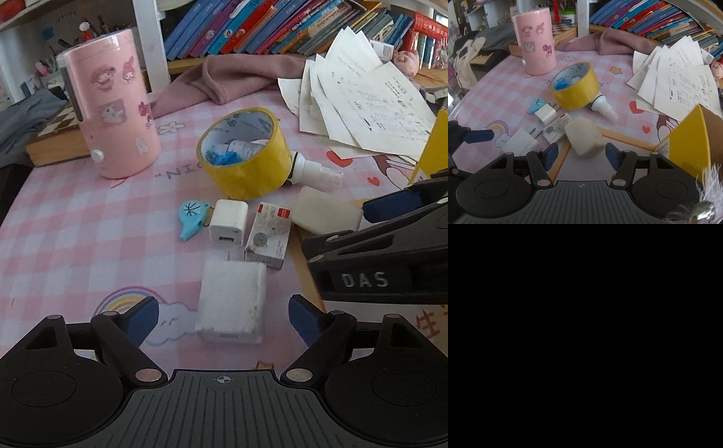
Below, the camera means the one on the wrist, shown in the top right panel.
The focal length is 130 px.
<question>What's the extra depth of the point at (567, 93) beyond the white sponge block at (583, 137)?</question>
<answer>Approximately 4.4 centimetres.</answer>
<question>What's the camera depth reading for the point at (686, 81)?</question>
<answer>Approximately 28.6 centimetres.</answer>
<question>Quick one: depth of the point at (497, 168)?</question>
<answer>Approximately 6.5 centimetres.</answer>
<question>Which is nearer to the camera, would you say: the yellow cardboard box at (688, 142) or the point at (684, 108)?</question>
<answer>The yellow cardboard box at (688, 142).</answer>
